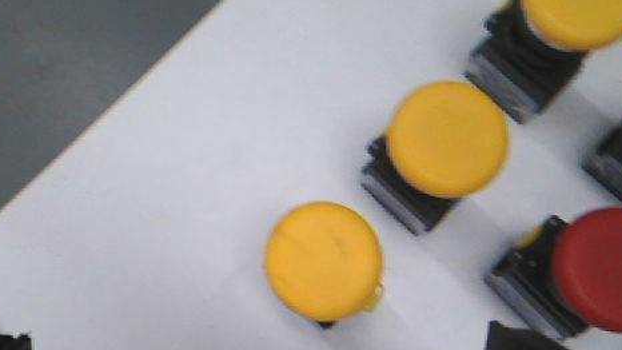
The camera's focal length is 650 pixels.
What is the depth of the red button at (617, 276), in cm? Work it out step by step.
True size ≈ 3.7 cm
Edges: (617, 209), (617, 330)
Size in the image = 330 - 209 = 121 px
Distance from the camera = focal length · true size / size in the image = 650 · 3.7 / 121 = 19.9 cm
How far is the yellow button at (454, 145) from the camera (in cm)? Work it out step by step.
True size ≈ 3.7 cm
Edges: (407, 98), (489, 181)
Size in the image = √((489 - 407)² + (181 - 98)²) = 117 px
Distance from the camera = focal length · true size / size in the image = 650 · 3.7 / 117 = 20.6 cm
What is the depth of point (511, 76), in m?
0.262
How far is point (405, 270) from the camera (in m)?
0.280
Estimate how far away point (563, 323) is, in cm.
23.9
